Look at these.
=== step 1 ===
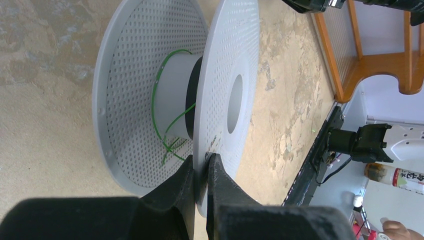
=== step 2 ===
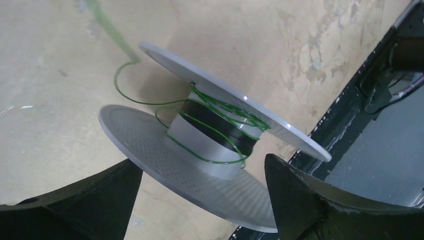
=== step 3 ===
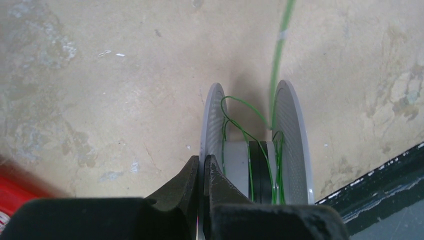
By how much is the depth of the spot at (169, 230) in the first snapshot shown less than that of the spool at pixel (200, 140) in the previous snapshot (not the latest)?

0.122m.

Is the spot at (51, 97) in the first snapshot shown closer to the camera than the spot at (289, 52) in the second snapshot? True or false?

True.

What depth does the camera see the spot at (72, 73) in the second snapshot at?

Approx. 0.240m.

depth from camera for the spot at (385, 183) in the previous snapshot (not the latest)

Approx. 0.557m.

